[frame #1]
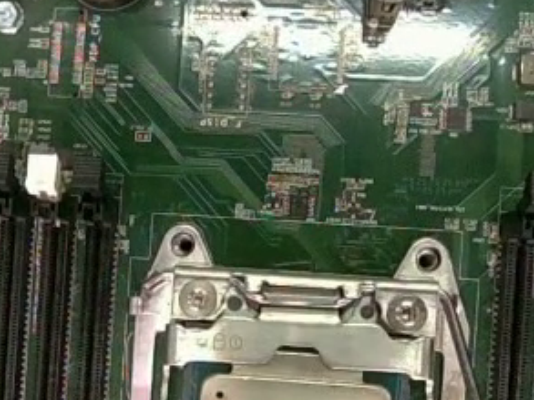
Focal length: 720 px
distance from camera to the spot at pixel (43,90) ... 173 mm.
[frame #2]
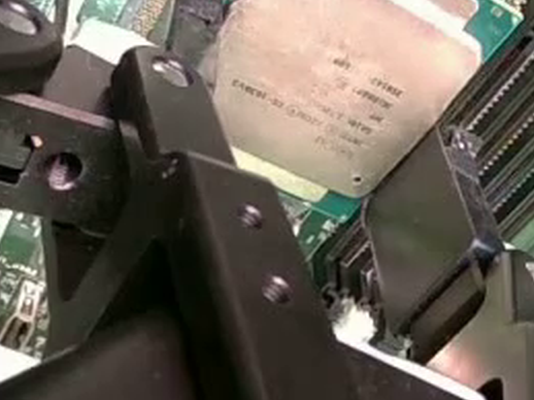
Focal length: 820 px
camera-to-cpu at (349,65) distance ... 148 mm.
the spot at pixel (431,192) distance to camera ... 150 mm.
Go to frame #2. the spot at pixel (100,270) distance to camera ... 105 mm.
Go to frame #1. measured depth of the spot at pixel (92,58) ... 173 mm.
